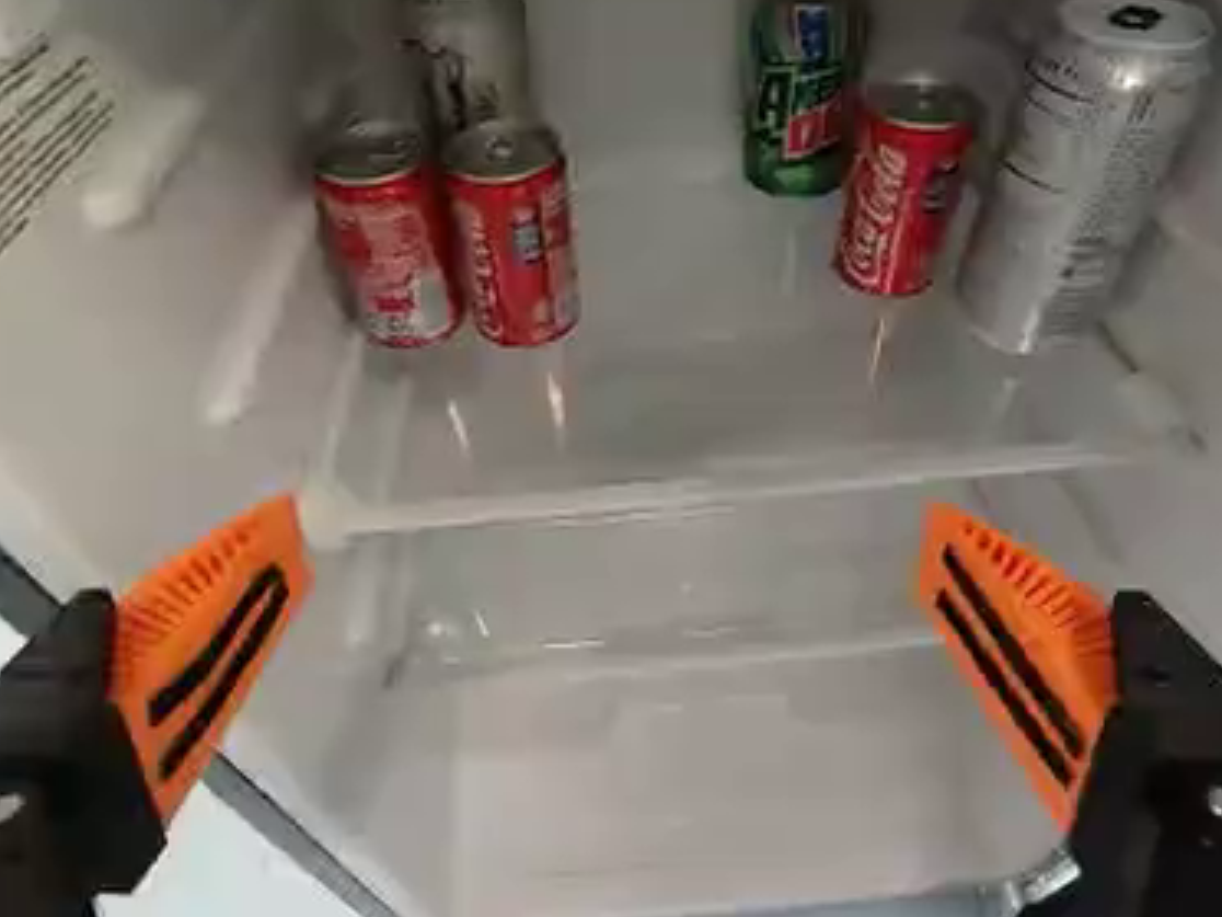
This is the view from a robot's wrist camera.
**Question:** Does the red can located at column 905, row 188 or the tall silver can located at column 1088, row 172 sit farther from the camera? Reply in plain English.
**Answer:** That's the red can.

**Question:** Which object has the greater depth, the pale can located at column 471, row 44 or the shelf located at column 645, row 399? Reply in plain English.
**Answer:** The shelf is the farther one.

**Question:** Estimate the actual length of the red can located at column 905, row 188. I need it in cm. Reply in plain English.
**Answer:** Roughly 11.3 centimetres.

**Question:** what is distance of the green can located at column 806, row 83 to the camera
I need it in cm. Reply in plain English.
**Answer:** About 43.8 centimetres from the camera.

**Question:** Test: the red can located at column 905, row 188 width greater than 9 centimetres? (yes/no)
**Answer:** no

